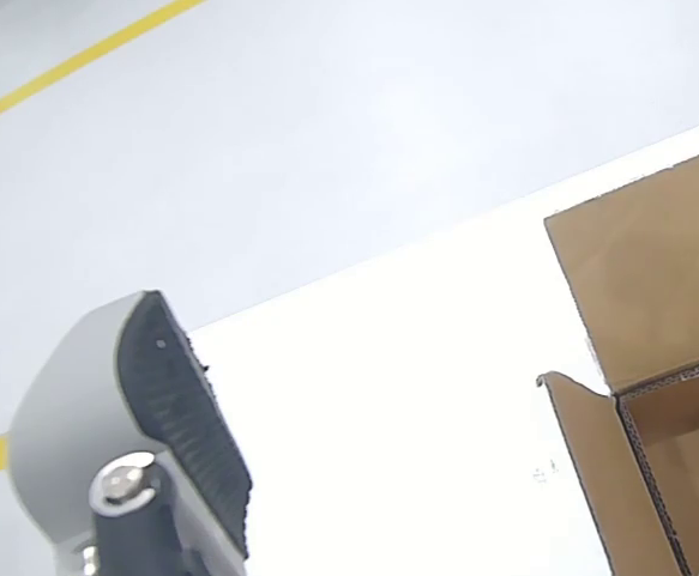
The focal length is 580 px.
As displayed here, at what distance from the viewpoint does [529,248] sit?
57.2 cm

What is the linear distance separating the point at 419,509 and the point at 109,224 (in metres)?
1.64

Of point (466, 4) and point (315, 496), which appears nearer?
point (315, 496)

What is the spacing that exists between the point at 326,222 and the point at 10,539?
3.776 feet

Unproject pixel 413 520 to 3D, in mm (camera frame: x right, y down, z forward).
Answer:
(57, 216, 522)

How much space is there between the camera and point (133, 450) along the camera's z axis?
0.315 feet

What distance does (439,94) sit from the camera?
5.050 ft

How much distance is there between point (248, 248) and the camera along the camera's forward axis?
1620 millimetres

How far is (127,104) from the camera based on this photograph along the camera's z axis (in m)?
2.13

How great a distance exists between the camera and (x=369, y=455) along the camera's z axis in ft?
1.86

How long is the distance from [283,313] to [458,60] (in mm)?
1148

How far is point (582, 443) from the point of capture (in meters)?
0.24

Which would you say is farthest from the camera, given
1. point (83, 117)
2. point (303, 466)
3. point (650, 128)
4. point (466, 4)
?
point (83, 117)

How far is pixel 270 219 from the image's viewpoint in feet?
5.34

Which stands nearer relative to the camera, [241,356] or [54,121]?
[241,356]

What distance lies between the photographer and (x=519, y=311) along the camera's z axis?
0.55 m

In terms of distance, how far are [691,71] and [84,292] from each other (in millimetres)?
1756

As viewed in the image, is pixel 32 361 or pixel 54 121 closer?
pixel 32 361

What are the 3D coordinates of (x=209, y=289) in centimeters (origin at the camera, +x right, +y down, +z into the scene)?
(-36.7, 0.5, 162.6)

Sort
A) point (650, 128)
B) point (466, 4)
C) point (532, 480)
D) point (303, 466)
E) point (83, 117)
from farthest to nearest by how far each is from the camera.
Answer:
point (83, 117) > point (466, 4) > point (650, 128) > point (303, 466) > point (532, 480)

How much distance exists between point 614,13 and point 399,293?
1220 millimetres

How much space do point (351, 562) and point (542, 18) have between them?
4.796 feet

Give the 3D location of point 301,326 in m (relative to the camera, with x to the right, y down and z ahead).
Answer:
(-0.052, 0.043, 0.667)
